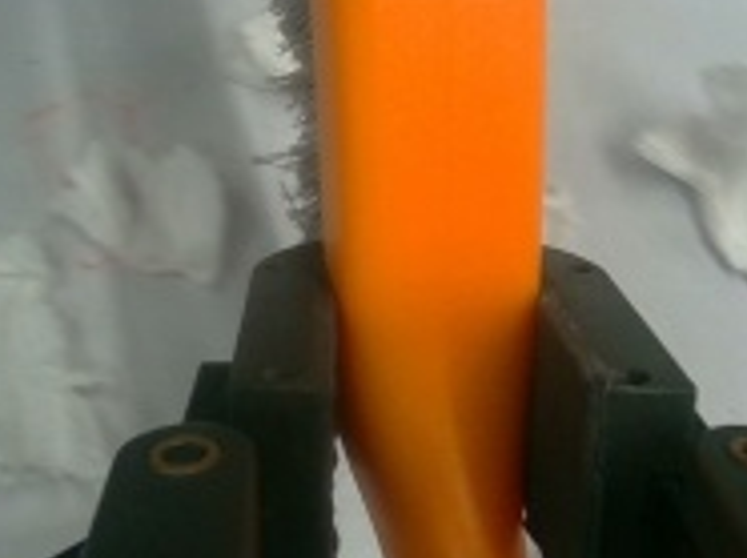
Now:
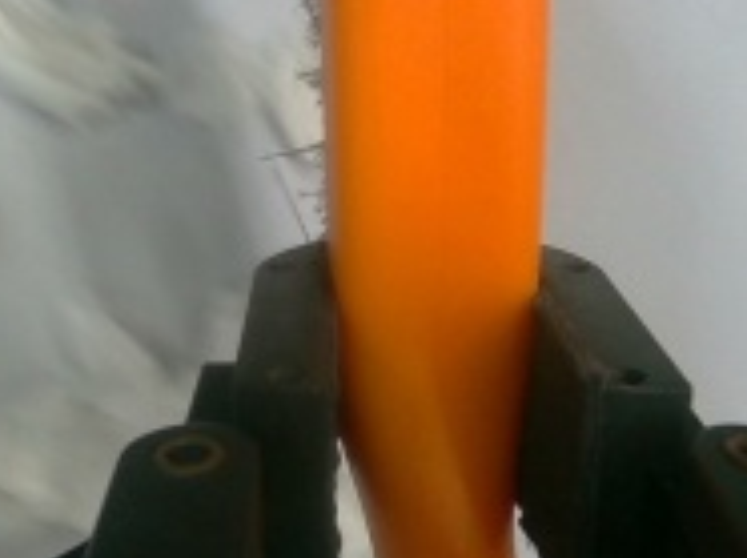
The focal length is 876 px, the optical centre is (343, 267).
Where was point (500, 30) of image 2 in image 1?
moved
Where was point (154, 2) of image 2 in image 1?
out of view
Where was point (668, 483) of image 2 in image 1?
on the gripper
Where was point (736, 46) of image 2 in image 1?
out of view
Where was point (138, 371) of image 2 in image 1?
hidden
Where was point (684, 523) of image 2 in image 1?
on the gripper
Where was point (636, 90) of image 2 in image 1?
out of view
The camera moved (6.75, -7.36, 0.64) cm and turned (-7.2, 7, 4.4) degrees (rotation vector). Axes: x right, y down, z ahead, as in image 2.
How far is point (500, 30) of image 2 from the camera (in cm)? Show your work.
Match in image 1: it moved, so can't triangulate
Estimated depth ≈ 8.3 cm
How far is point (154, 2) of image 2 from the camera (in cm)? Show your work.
Match in image 1: out of view, so can't triangulate
Estimated depth ≈ 23.2 cm
